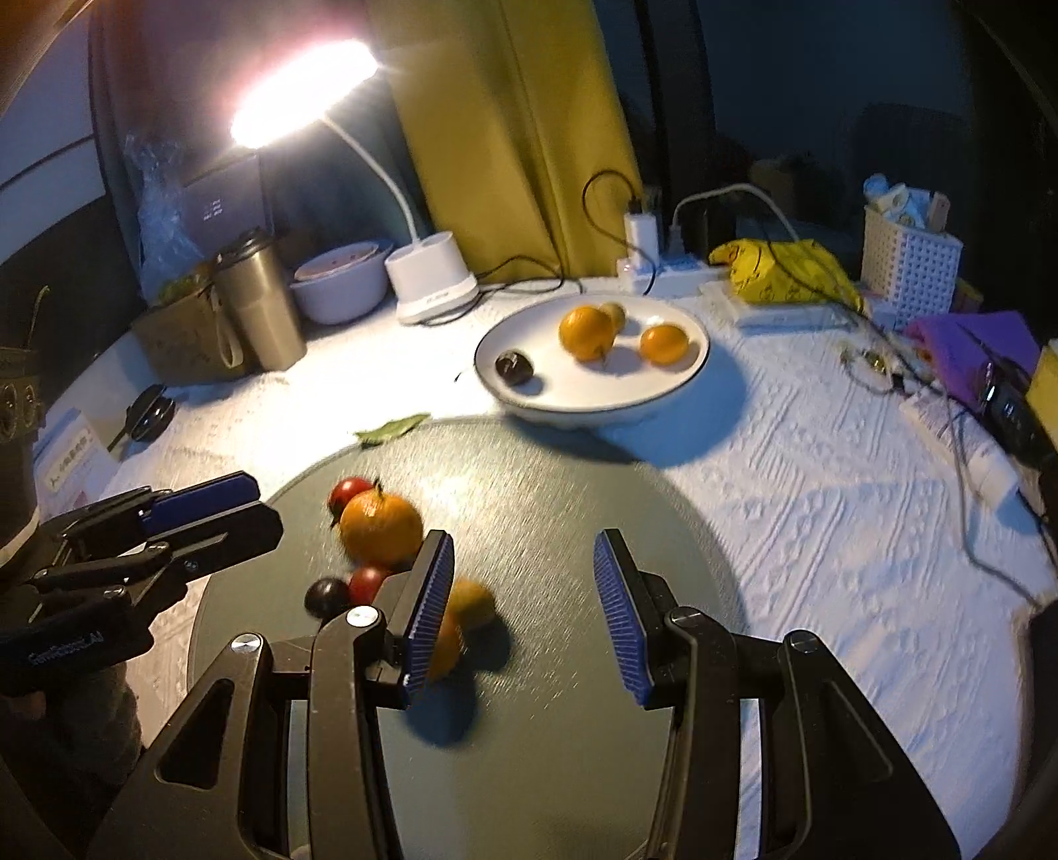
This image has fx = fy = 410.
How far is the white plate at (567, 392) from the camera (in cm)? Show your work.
True size ≈ 17.3 cm
Edge pixels: (476, 372), (709, 347)
Size in the image = √((709 − 476)² + (372 − 347)²) = 234 px
Depth = focal length × true size ÷ size in the image = 410 × 17.3 ÷ 234 = 30.3 cm
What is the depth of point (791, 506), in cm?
18.7
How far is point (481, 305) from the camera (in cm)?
46.1
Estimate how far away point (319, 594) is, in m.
0.173
